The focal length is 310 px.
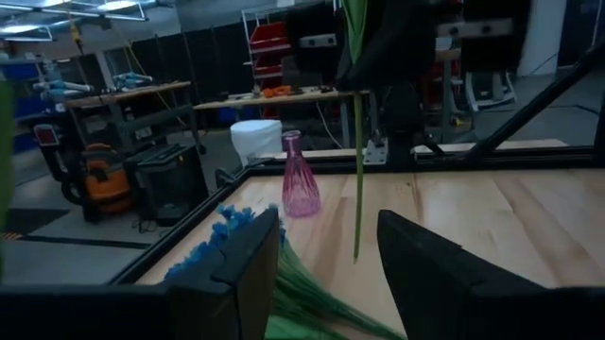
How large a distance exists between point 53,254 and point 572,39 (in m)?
5.559

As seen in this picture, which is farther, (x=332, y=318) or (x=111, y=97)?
(x=111, y=97)

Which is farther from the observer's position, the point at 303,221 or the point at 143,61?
the point at 143,61

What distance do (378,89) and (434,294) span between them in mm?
178

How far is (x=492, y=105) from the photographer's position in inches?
99.93

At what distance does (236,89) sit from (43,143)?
2.212m

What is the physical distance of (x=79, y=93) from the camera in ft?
10.650

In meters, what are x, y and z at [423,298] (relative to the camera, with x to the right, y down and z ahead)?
(0.029, 0.031, 0.075)

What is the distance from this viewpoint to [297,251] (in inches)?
17.56

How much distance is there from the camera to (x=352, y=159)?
0.738 metres

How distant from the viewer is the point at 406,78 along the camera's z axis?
23.4cm

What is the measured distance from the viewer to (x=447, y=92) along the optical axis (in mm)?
2531

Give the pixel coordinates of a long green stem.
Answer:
[359,195]

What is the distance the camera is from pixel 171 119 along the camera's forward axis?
12.098 feet

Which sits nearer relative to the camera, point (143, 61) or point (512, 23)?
point (512, 23)

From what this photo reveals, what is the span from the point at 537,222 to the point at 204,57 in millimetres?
4456

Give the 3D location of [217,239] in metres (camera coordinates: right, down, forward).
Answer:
(-0.107, 0.083, 0.378)

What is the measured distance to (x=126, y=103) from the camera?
342.2 cm
